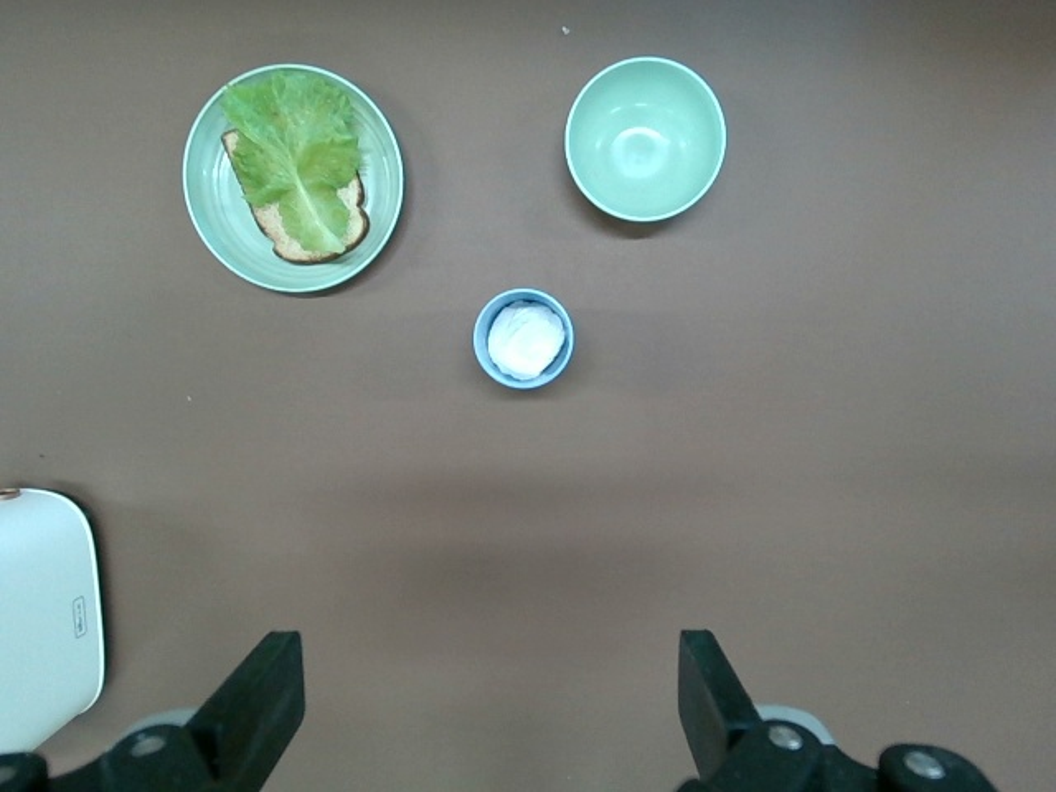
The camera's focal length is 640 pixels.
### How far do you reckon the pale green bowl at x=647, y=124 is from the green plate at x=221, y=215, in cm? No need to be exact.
That's roughly 40 cm.

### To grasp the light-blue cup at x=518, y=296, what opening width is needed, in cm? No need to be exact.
It's about 8 cm across.

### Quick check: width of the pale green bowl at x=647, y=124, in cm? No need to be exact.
14 cm, roughly.

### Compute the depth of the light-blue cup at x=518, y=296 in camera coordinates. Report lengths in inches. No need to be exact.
Approximately 21 in.

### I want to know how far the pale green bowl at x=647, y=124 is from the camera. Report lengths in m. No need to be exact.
Estimated at 0.57 m.

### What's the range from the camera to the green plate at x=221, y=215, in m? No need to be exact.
About 0.58 m from the camera.

